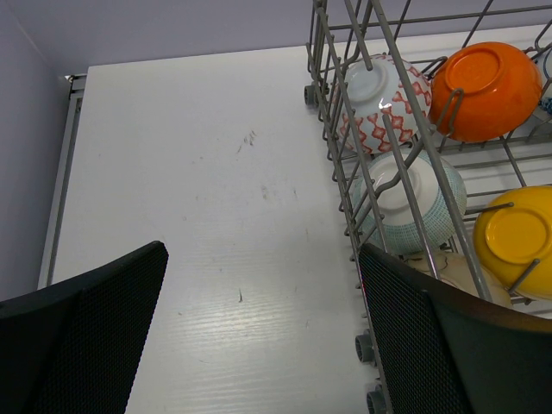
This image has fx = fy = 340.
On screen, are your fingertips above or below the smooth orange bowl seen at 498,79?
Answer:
Below.
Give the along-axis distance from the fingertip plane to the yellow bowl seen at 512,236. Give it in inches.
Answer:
3.6 in.
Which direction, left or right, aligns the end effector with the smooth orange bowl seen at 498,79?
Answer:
Right.
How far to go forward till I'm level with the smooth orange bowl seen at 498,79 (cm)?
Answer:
23.8 cm.
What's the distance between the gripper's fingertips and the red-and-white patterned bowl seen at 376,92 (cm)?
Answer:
26.0 cm.
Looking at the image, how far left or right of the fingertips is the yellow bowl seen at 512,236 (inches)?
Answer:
Right 8.5 in.
